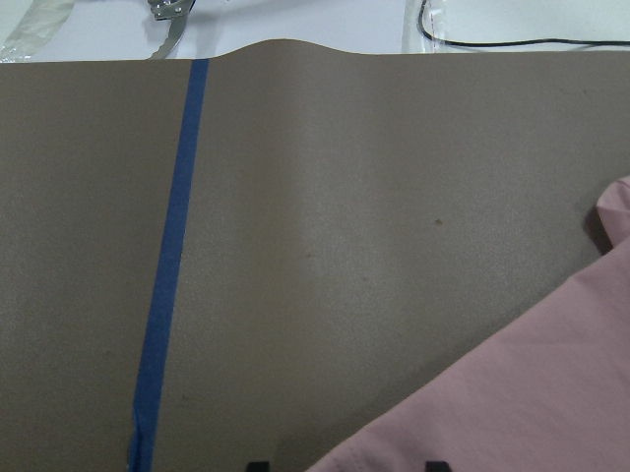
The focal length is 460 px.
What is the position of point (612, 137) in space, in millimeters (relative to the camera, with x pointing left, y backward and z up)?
(-154, -237, 53)

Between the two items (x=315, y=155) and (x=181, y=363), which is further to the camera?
(x=315, y=155)

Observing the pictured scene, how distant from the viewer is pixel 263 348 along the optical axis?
0.182 m

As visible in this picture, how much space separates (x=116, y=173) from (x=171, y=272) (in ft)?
0.216

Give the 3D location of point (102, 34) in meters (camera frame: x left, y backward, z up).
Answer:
(0.204, -0.437, 0.196)

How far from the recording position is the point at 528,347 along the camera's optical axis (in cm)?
18.1

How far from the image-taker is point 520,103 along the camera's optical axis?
9.81 inches

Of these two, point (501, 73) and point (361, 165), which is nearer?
point (361, 165)

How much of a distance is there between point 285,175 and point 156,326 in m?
0.093

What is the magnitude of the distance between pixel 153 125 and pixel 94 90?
0.047 meters

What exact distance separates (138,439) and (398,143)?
17.7cm

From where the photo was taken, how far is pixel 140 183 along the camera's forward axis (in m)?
0.224

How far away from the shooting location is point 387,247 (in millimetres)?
205

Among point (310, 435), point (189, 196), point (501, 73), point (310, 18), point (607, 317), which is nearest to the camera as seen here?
point (310, 435)

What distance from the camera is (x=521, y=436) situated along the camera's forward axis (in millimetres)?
165

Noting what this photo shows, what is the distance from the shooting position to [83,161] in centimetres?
23.1

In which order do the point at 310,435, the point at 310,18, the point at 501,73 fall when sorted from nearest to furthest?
the point at 310,435 → the point at 501,73 → the point at 310,18

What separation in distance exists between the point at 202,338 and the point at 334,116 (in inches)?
5.29

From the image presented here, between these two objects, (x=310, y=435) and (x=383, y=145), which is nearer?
(x=310, y=435)

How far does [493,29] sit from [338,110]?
29.1 cm

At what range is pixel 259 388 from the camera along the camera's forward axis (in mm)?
174

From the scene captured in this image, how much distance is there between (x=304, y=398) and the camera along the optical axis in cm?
17.2

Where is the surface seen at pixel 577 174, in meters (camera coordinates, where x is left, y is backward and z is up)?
(-0.129, -0.225, 0.032)
